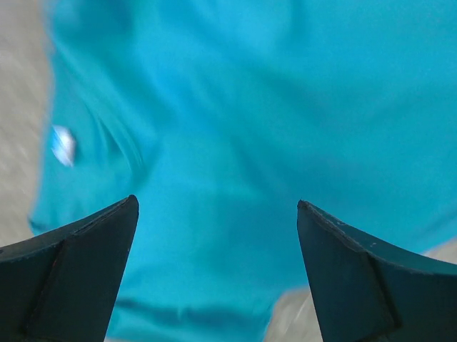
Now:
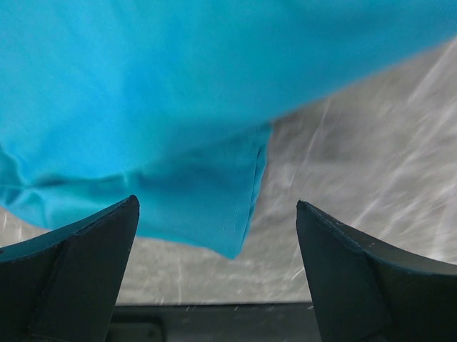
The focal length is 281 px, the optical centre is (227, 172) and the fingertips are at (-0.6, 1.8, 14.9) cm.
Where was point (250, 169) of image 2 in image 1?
[260, 320]
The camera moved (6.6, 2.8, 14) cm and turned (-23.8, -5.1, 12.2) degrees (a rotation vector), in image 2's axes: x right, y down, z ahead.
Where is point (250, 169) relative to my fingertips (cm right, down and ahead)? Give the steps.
In image 1: (260, 320)
Lens distortion: small
Without the rotation = (260, 320) rotated by (23.8, 5.1, -12.2) degrees = (297, 182)
Disparity in x = 297 − 250 = 47 px
Pixels from centre = 297 − 227 = 70 px
Depth = (focal length × move right − pixels from centre × move ahead) / disparity = (281 × 6.6 − 70 × 14) / 47 = (1854.6 − 980) / 47 = 874.6 / 47 = 18.6 cm
Right of the camera = (x − centre x) × depth / focal length = (250 − 227) × 18.6 / 281 = 1.5 cm
Down from the camera = (y − centre y) × depth / focal length = (169 − 172) × 18.6 / 281 = -0.2 cm
Offset = (right, down, depth) − fingertips = (1.5, -0.2, 18.6) − (-0.6, 1.8, 14.9) = (2.1, -2.0, 3.7) cm
If I closed now, would that point be between the fingertips? no
